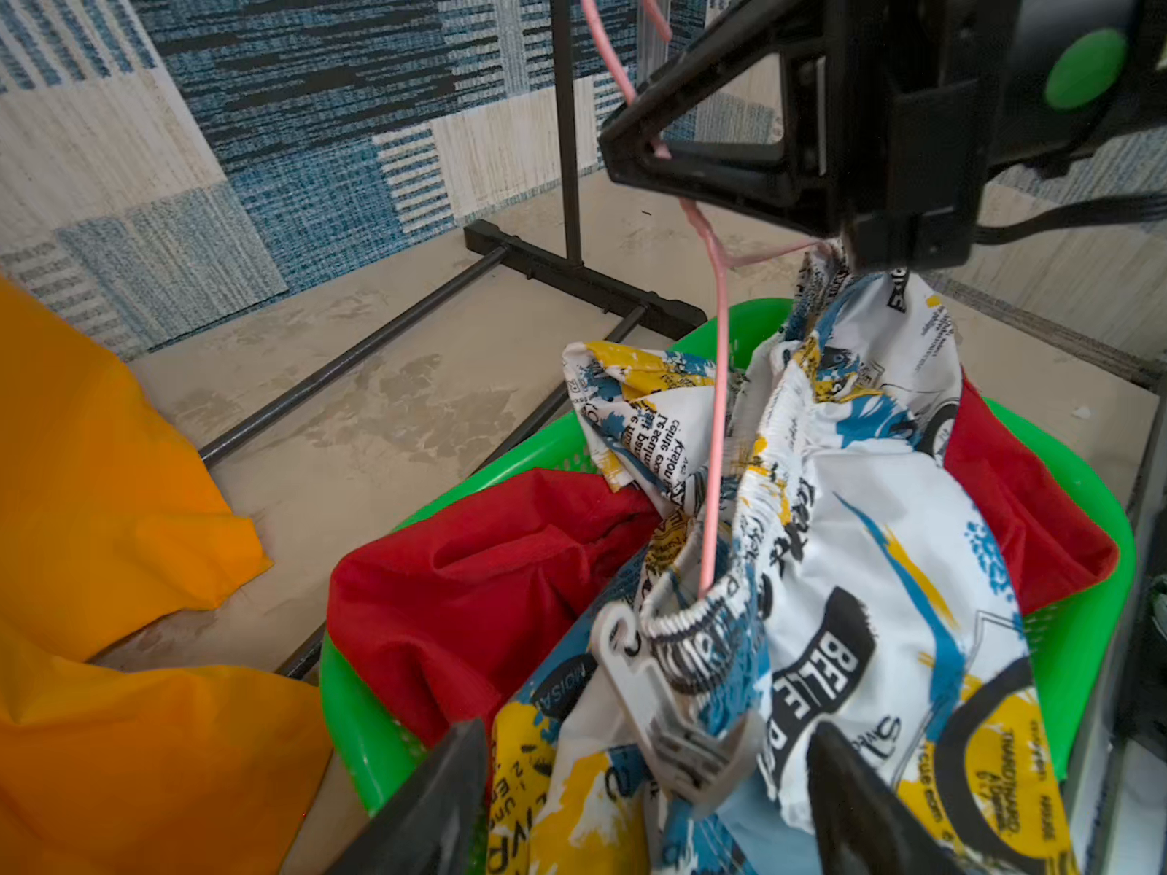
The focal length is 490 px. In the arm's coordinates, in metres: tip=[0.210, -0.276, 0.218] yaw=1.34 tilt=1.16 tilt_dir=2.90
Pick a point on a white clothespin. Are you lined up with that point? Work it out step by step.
White clothespin: at (680, 747)
Where the gripper would land if it went straight down: (646, 738)
Error right in the picture ~ 0.009 m
Error up in the picture ~ -0.002 m
Picture right, in the arm's axes = (cos(yaw), sin(yaw)) = (cos(1.34), sin(1.34)) = (0.229, 0.973)
Picture up, in the arm's axes = (-sin(yaw), cos(yaw)) = (-0.973, 0.229)
Move = error right * picture right + error up * picture up = 0.009 * (0.229, 0.973) + (-0.002) * (-0.973, 0.229) = (0.004, 0.008) m
New position = tip + move = (0.210, -0.276) + (0.004, 0.008) = (0.214, -0.268) m
Distance to move = sqrt(0.004**2 + 0.008**2) = 0.009 m
Lined up (within 0.02 m)? 0.009 < 0.02, so yes
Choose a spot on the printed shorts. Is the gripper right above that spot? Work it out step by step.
Printed shorts: at (843, 529)
Where the gripper would land if it went straight down: (646, 738)
Error right in the picture ~ 0.076 m
Error up in the picture ~ 0.067 m
Picture right, in the arm's axes = (cos(yaw), sin(yaw)) = (cos(1.34), sin(1.34)) = (0.229, 0.973)
Picture up, in the arm's axes = (-sin(yaw), cos(yaw)) = (-0.973, 0.229)
Move = error right * picture right + error up * picture up = 0.076 * (0.229, 0.973) + 0.067 * (-0.973, 0.229) = (-0.048, 0.089) m
New position = tip + move = (0.210, -0.276) + (-0.048, 0.089) = (0.162, -0.187) m
Distance to move = sqrt((-0.048)**2 + 0.089**2) = 0.101 m
Lined up (within 0.02 m)? 0.101 >= 0.02, so no
